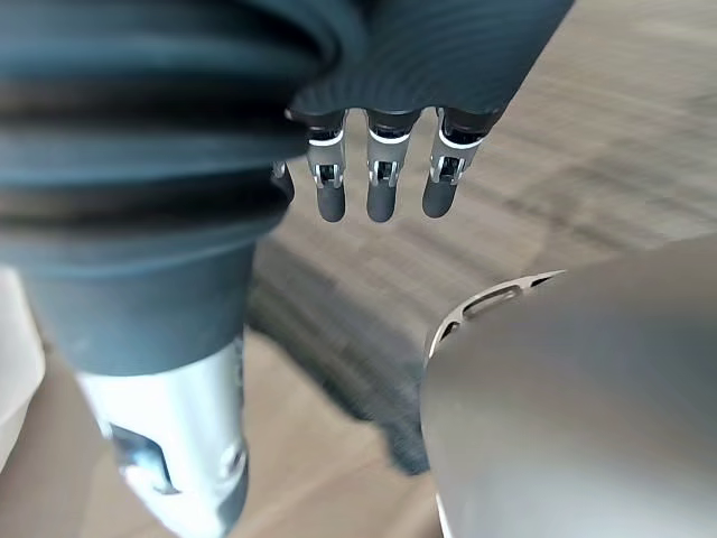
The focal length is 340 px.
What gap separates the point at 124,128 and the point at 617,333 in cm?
14.3

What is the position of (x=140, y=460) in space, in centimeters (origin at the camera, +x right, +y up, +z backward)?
(-4.4, -3.7, -7.1)

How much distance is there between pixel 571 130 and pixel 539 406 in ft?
1.830

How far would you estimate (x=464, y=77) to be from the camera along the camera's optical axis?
70mm

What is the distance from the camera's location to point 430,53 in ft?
0.206

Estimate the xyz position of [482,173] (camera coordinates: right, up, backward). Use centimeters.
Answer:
(22.7, 18.7, -58.1)

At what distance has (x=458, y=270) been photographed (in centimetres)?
59.9

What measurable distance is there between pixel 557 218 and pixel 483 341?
49.2cm

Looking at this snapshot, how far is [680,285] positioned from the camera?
0.112m

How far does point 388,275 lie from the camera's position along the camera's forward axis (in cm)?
67.3

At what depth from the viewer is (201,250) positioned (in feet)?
0.186

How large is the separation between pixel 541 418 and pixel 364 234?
23.98 inches

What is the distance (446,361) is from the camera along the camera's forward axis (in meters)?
0.135

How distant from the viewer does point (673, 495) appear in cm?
8.5

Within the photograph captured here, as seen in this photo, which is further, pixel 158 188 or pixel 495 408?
pixel 495 408

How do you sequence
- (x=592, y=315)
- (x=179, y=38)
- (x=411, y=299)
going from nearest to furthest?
(x=179, y=38) → (x=592, y=315) → (x=411, y=299)

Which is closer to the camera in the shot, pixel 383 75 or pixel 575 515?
pixel 383 75

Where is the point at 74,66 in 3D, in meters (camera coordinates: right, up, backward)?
(-0.034, 0.027, -0.041)

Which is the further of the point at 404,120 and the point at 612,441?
the point at 404,120

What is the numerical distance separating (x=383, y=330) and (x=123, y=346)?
0.632 metres

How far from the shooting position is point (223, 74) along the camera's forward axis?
0.048 meters

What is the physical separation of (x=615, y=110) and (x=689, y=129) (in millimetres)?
94

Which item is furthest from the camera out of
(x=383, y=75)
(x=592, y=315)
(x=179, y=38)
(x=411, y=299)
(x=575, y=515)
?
(x=411, y=299)
